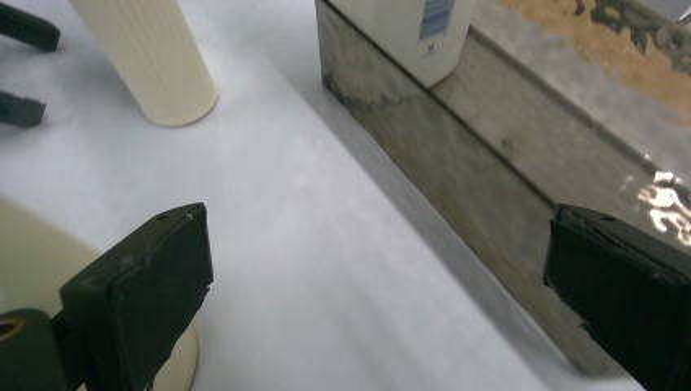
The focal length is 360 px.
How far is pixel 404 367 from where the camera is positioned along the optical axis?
17.9cm

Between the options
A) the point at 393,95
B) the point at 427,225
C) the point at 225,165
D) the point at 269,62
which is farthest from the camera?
the point at 269,62

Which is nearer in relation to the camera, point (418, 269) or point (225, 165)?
point (418, 269)

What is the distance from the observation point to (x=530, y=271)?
168 millimetres

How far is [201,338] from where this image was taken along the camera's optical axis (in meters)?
0.186

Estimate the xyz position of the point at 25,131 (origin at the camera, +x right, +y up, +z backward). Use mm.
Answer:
(-231, 46, -254)

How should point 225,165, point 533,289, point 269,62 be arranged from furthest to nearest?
point 269,62
point 225,165
point 533,289

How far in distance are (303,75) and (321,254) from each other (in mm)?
151

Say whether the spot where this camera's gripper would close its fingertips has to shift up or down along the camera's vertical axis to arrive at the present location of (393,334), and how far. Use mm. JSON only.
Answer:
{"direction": "down", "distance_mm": 67}

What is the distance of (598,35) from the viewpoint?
23.2 centimetres

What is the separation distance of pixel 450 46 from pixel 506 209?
0.139 metres

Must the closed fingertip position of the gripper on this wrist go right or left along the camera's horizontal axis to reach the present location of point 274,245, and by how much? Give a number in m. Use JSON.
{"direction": "left", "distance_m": 0.051}

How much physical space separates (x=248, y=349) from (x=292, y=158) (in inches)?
4.79

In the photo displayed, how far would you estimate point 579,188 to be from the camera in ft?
0.758

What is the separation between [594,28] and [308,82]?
20.0 cm

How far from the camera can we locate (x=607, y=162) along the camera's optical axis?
0.241 m

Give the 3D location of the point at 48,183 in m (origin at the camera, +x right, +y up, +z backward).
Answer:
(-0.197, 0.008, -0.233)

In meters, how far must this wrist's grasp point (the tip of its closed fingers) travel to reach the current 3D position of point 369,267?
0.099

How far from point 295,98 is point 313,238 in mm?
116

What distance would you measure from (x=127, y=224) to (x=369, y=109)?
0.168 m

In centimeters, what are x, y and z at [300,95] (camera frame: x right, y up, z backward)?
(-3.4, 7.7, -27.2)

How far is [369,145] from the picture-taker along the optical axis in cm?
24.8

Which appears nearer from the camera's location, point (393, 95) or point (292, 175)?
point (393, 95)

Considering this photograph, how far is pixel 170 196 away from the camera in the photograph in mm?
228

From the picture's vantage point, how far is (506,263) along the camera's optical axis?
0.184 m

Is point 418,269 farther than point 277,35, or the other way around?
point 277,35

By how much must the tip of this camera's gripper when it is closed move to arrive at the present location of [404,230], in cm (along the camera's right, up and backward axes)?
(2.8, -1.5, -10.4)
